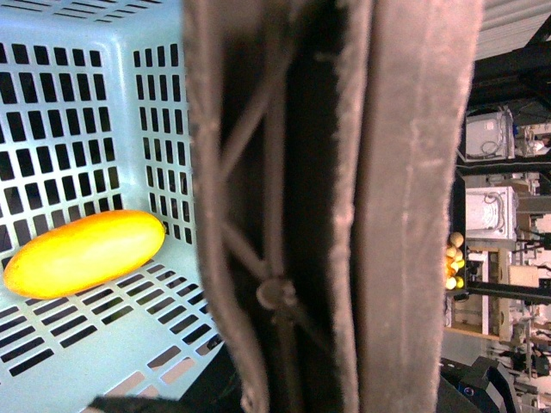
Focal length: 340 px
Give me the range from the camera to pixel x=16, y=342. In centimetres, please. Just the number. 23.8
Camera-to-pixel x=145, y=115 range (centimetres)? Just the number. 30.7
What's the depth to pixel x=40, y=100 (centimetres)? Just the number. 26.4
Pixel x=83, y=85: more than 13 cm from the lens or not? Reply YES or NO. YES
